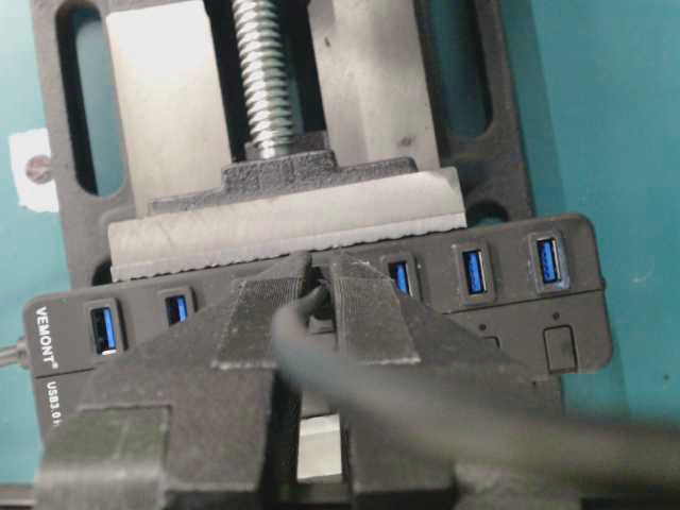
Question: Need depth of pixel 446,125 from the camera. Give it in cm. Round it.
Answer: roughly 23 cm

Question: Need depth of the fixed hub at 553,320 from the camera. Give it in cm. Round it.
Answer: roughly 19 cm

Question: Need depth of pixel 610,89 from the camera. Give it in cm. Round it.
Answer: roughly 24 cm

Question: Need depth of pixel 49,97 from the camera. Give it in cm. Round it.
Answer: roughly 24 cm

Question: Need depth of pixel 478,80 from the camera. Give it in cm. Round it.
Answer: roughly 24 cm

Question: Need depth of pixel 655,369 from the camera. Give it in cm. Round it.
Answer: roughly 25 cm

